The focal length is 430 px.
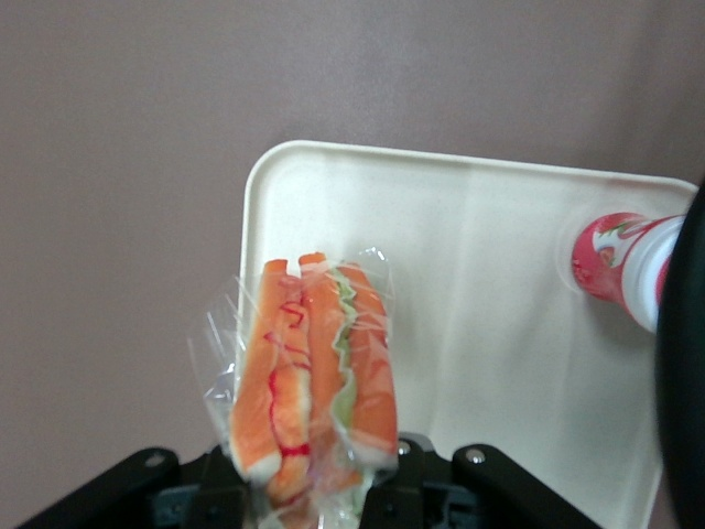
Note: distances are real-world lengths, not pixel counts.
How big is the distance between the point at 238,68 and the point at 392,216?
128 mm

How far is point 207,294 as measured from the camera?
0.922 feet

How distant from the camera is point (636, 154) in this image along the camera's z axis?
237 millimetres

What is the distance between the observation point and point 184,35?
0.254 meters

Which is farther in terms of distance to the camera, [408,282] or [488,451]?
[408,282]

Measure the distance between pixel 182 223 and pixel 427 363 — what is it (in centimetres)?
18.2

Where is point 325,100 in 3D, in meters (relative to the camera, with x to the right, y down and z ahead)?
(-0.019, -0.098, 0.251)

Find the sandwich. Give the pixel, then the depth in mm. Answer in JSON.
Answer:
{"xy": [314, 369], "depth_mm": 119}

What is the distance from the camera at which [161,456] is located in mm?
105

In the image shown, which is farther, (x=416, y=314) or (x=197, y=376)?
(x=197, y=376)

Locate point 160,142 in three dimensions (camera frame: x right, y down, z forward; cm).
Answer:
(-12.5, -7.8, 26.7)

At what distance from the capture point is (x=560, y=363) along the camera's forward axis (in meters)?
0.260

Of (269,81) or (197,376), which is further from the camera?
(197,376)

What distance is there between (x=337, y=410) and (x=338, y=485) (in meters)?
0.017

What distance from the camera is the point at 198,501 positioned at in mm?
82

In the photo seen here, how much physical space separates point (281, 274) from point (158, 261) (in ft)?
0.472

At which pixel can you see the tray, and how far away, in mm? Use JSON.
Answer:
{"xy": [496, 287], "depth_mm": 256}

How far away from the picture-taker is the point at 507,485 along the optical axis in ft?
0.302

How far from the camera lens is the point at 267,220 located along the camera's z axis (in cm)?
26.4
